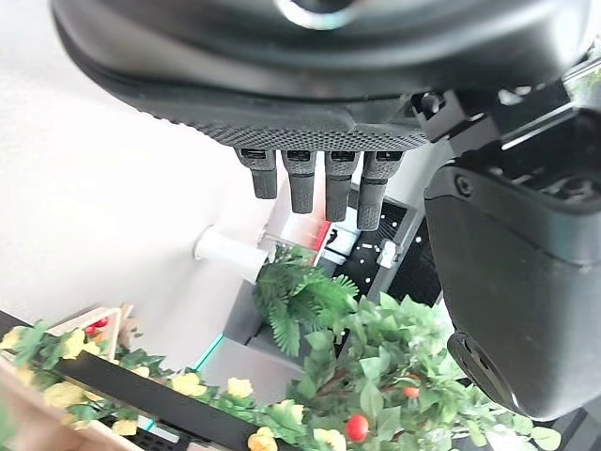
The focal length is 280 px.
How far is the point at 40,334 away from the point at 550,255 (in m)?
0.465

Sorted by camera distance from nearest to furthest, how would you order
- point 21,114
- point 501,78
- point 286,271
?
1. point 501,78
2. point 21,114
3. point 286,271

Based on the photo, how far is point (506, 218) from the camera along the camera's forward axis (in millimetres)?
60

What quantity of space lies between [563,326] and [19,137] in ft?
3.159

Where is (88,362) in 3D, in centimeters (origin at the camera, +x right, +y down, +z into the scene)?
(-27.0, 15.0, 33.3)

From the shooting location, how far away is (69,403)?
33.5 centimetres

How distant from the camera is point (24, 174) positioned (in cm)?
67.8

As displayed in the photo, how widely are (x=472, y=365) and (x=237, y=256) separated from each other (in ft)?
5.779

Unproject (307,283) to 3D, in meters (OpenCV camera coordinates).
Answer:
(-0.053, 0.253, 1.486)

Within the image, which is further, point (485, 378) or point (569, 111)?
point (485, 378)

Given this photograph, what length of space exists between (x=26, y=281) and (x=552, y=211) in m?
1.129

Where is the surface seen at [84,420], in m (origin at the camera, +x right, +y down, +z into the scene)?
(-0.283, 0.224, 0.339)

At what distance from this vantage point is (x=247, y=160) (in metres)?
0.114

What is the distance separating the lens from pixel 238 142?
0.088 meters

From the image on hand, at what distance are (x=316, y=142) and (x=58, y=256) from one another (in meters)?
1.100

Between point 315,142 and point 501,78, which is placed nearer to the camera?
point 501,78

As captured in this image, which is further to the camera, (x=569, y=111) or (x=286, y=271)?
(x=286, y=271)

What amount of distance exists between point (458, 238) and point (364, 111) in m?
0.042

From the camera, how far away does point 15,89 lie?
0.592 metres

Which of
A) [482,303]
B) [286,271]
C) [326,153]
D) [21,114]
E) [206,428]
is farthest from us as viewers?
[286,271]

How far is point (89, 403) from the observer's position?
0.360 metres

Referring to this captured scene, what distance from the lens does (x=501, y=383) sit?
0.288ft

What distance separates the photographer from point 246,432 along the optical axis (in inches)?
11.86
